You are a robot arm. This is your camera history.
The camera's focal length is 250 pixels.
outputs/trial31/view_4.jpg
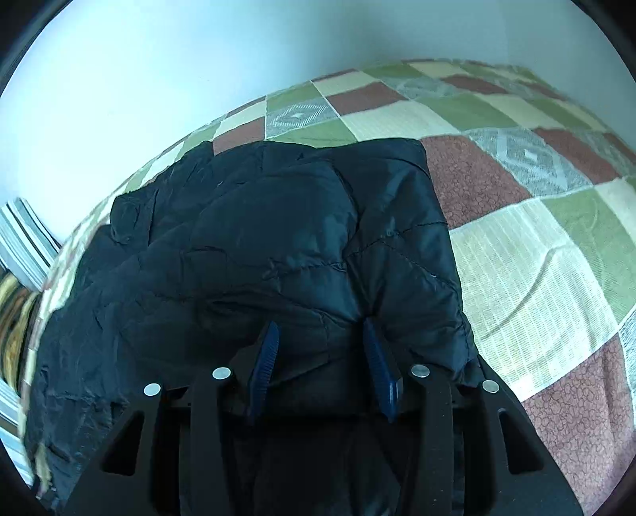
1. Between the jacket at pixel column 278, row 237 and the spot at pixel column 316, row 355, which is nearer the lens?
The spot at pixel column 316, row 355 is in front.
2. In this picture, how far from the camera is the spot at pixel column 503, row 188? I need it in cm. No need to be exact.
13 centimeters or so.
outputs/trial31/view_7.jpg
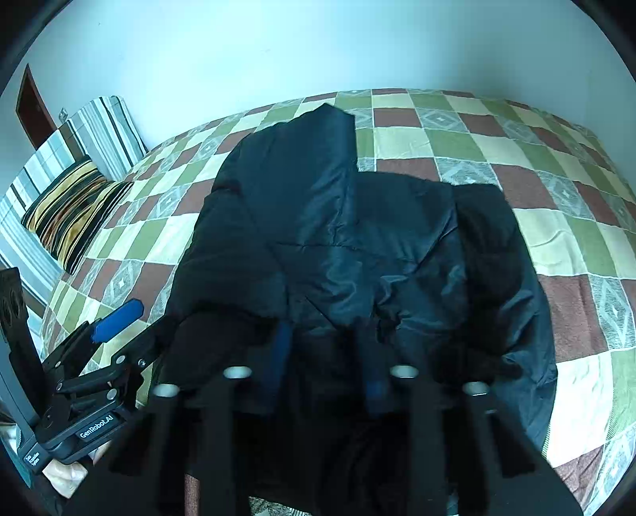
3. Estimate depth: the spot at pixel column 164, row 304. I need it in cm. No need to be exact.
27 centimeters.
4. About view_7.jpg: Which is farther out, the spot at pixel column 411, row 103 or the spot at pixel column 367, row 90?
I think the spot at pixel column 367, row 90.
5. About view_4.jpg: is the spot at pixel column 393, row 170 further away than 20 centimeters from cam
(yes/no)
No
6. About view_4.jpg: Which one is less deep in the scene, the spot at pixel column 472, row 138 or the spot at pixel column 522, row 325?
The spot at pixel column 522, row 325 sits closer.
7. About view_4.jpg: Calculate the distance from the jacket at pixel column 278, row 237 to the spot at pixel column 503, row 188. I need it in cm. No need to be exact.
Roughly 15 centimeters in a straight line.
